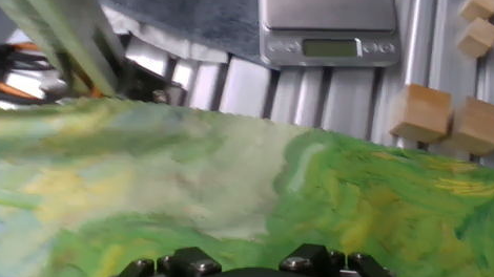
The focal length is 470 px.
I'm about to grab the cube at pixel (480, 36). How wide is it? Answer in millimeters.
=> Around 24 mm across.
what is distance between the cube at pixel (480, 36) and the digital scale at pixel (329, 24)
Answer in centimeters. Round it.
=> Somewhere around 12 cm.
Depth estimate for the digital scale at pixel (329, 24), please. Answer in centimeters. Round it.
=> It's roughly 36 cm from the lens.
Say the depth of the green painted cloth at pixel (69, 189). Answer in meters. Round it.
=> Maybe 0.33 m.
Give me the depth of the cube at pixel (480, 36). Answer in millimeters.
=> Around 374 mm.
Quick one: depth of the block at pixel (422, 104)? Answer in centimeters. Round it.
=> Around 34 cm.
